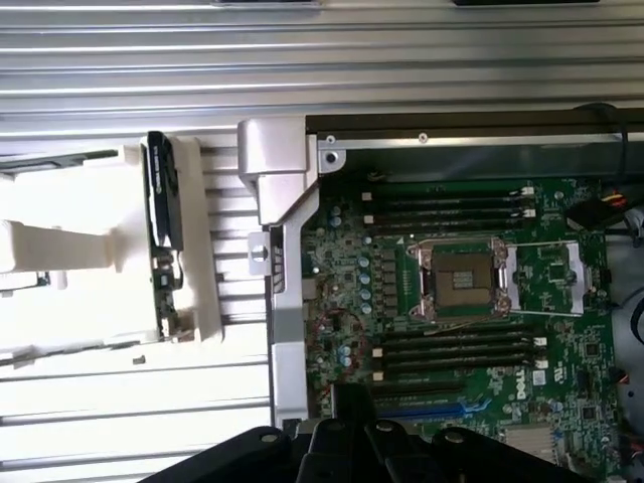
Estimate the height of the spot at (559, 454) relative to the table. Its height is 1.5 centimeters.
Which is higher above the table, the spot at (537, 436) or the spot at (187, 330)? It's the spot at (187, 330).
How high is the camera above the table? The camera is at 37.6 centimeters.
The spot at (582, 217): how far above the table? It's 14.7 centimeters up.
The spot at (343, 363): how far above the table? Its height is 2.1 centimeters.
